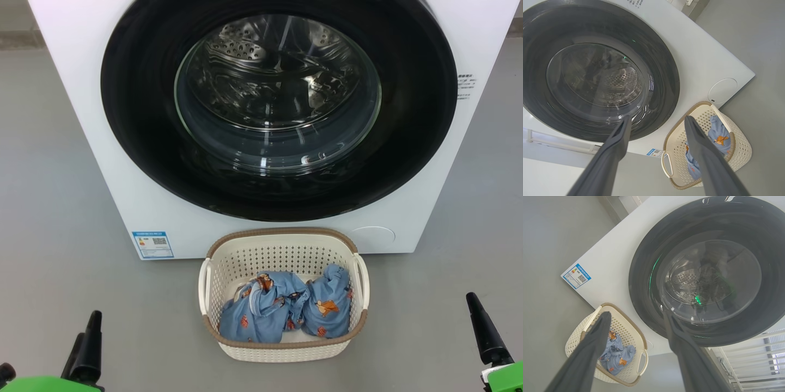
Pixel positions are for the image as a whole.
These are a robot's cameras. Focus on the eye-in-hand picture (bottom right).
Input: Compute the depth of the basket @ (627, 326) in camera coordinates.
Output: Maybe 0.556 metres.
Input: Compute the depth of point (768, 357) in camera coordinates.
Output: 1.558 metres from the camera.
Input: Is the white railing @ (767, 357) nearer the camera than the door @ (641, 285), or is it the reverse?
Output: The door is nearer.
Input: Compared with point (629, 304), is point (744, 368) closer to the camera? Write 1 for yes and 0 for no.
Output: 0
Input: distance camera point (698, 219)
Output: I'd estimate 0.298 metres.
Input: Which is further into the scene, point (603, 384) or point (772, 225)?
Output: My answer is point (603, 384).
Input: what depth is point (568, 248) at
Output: Looks like 0.553 metres.
